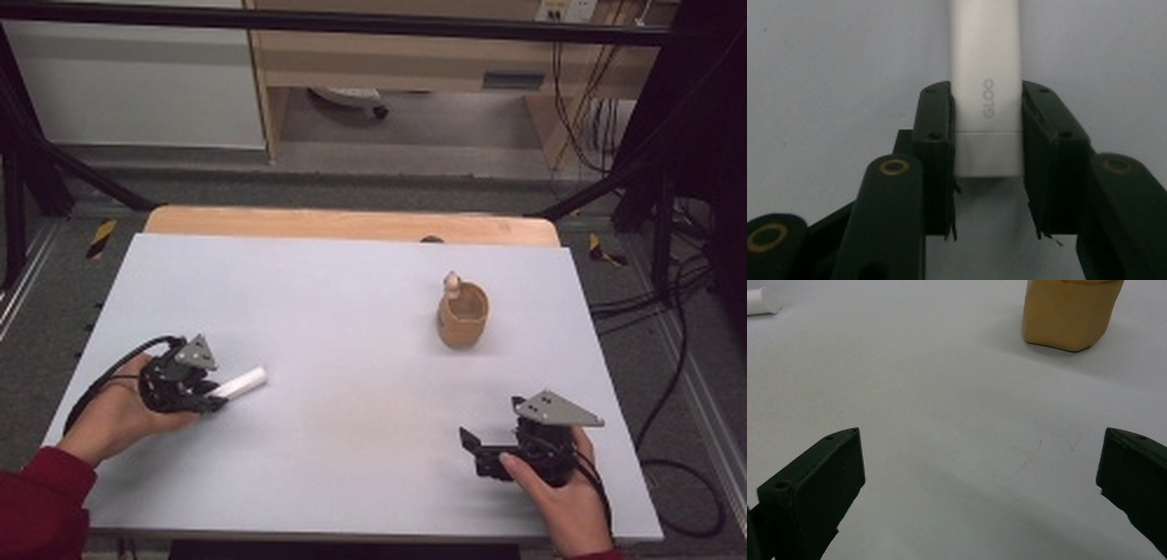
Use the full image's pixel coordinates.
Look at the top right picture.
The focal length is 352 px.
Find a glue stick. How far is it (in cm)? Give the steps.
Location: (983, 70)
Edges: (951, 37), (1019, 36)
Size in pixels = √((1019 − 951)² + (37 − 36)²) = 68 px
Actual size ≈ 1.7 cm
Depth = focal length × actual size / size in pixels = 352 × 1.7 / 68 = 8.8 cm
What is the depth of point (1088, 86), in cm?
11.4
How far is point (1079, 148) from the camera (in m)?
0.07
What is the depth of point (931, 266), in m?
0.11
